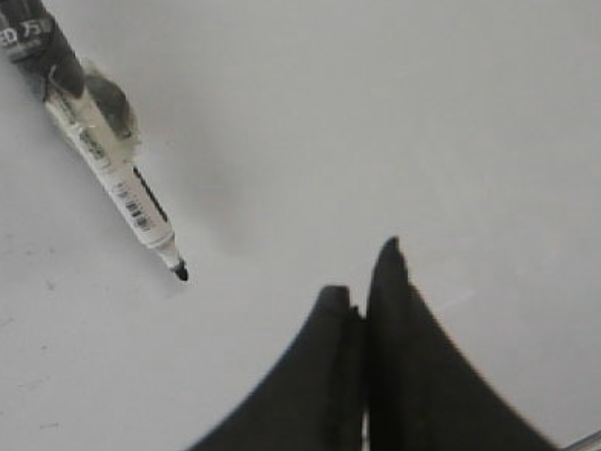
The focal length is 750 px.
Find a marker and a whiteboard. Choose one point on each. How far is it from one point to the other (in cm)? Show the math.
Marker: pixel (86, 105), depth ~ 29.0 cm
Whiteboard: pixel (505, 51), depth ~ 36.1 cm
Difference across the image ~ 17.6 cm
Depth difference = 36.1 - 29.0 = 7.1 cm
Total distance = sqrt(difference across the image**2 + depth difference**2) = sqrt(17.6**2 + 7.1**2) = 19.0 cm
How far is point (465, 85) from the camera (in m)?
0.360
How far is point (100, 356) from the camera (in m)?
0.347
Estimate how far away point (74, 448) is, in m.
0.357
